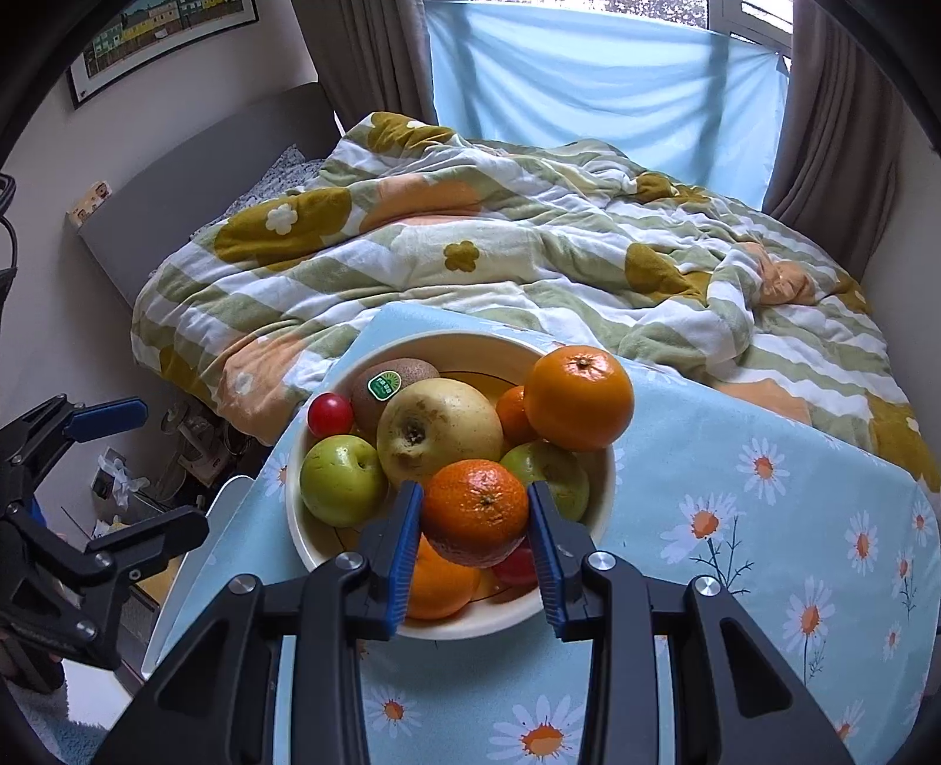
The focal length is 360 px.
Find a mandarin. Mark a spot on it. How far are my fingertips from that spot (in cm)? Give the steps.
Where the fingertips would meet: pixel (474, 502), depth: about 12.9 cm
Mandarin: pixel (475, 511), depth: about 10.3 cm
Forward = object depth - fingertip depth = 10.3 - 12.9 = -2.6 cm
Right of the fingertips: about 0.0 cm
Down from the fingertips: about -0.5 cm
Total distance = sqrt(forward^2 + right^2 + down^2) = sqrt((-2.6)^2 + 0.0^2 + (-0.5)^2) = 2.6 cm
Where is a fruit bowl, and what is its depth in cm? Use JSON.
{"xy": [606, 471], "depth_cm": 18.7}
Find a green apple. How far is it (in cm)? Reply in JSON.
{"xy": [343, 480], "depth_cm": 18.1}
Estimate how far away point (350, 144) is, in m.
0.772
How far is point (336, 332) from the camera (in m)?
0.581
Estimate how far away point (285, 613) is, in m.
0.063
